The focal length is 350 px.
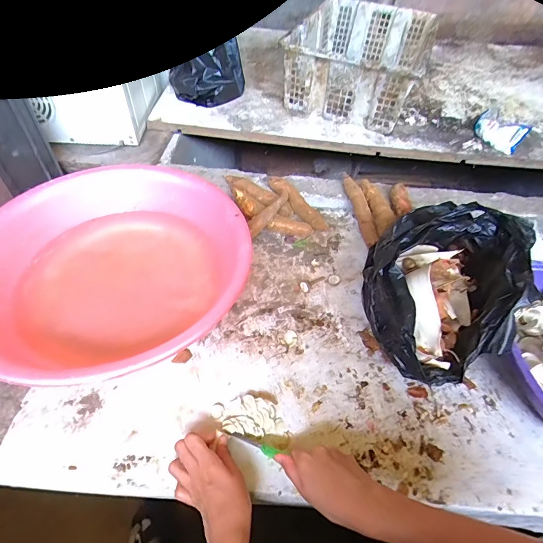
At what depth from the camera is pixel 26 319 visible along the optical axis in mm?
526

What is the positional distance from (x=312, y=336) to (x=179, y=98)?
73.0cm

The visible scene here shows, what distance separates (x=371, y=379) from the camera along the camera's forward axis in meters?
0.53

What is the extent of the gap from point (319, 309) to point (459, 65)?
3.752 feet

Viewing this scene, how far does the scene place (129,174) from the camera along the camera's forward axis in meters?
0.65

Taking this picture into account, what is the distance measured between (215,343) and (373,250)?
0.30 m

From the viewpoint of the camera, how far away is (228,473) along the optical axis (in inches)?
15.77

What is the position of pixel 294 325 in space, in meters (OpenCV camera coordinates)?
(0.037, 0.090, 0.585)

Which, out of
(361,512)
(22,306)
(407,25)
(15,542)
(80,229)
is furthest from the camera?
(407,25)

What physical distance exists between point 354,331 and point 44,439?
18.30 inches

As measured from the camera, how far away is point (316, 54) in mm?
817

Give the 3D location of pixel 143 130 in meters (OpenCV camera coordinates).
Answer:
(-0.313, -0.342, 0.850)

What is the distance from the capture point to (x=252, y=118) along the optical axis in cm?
91.2

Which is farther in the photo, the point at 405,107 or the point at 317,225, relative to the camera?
the point at 405,107

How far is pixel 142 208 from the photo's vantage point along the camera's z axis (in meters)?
0.68

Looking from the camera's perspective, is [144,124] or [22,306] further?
[144,124]

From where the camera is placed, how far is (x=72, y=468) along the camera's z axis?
1.443ft

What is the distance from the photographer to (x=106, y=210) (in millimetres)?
661

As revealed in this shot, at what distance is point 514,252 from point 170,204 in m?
0.59

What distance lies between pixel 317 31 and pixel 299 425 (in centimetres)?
106.5

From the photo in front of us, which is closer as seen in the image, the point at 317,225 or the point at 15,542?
the point at 317,225

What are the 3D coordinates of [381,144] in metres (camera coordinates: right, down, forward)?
(0.270, -0.313, 0.870)

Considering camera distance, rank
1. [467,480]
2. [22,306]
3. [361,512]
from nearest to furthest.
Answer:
1. [361,512]
2. [467,480]
3. [22,306]
